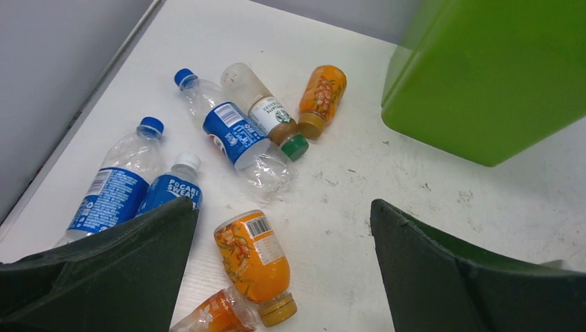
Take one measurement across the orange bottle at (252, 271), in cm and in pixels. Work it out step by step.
Actual span ≈ 6.0 cm
Edges: (233, 281), (284, 256)
Span in the image = √((284 − 233)² + (281 − 256)²) = 57 px
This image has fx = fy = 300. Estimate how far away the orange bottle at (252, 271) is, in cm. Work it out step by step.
Distance from the camera = focal length × actual span ÷ span in the image = 300 × 6.0 ÷ 57 = 31.6 cm
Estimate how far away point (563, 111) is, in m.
0.392
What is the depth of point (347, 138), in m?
0.492
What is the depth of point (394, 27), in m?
0.625
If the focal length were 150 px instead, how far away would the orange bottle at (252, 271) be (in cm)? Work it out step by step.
Distance from the camera = focal length × actual span ÷ span in the image = 150 × 6.0 ÷ 57 = 15.8 cm
